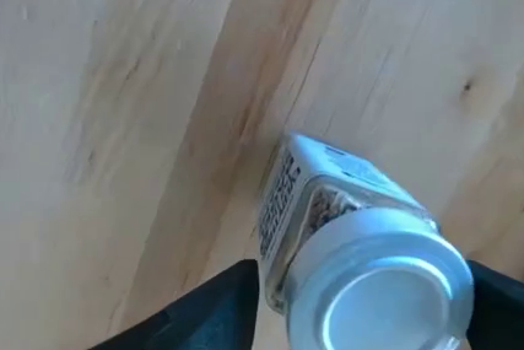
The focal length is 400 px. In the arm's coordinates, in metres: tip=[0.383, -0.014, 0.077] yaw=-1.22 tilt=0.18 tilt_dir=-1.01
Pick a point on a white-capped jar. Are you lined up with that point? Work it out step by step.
White-capped jar: at (367, 279)
Spot straight below the gripper: (360, 276)
Offset right in the image: about -0.005 m
Offset up in the image: about 0.010 m
Image right, in the arm's axes = (cos(yaw), sin(yaw)) = (cos(-1.22), sin(-1.22)) = (0.344, -0.939)
Image up, in the arm's axes = (-sin(yaw), cos(yaw)) = (0.939, 0.344)
Move = offset right * image right + offset up * image up = -0.005 * (0.344, -0.939) + 0.010 * (0.939, 0.344) = (0.008, 0.008) m
Goal = tip + move = (0.383, -0.014) + (0.008, 0.008) = (0.391, -0.006) m
Length of the move = sqrt(0.008^2 + 0.008^2) = 0.011 m
Lined up (within 0.02 m)? 0.011 < 0.02, so yes
